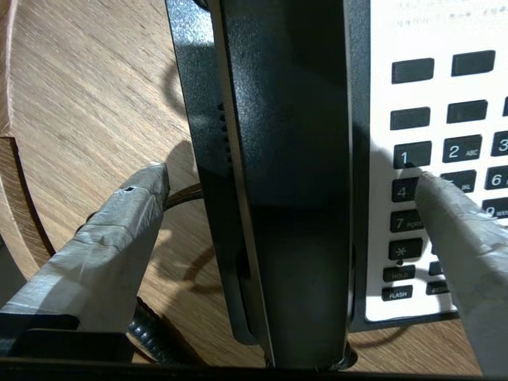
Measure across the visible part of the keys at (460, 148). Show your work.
Real span ~ 1.5 cm
Edge pixels: (443, 151), (480, 146)
Apparent span = sqrt((480 - 443)**2 + (151 - 146)**2) = 37 px
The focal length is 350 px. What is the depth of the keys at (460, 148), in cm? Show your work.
Depth = focal length * real span / apparent span = 350 * 1.5 / 37 = 14.2 cm
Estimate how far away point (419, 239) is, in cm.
15.5
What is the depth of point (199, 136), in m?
0.124
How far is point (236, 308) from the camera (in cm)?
15.7
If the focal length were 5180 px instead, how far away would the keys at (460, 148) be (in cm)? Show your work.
Depth = focal length * real span / apparent span = 5180 * 1.5 / 37 = 210.0 cm
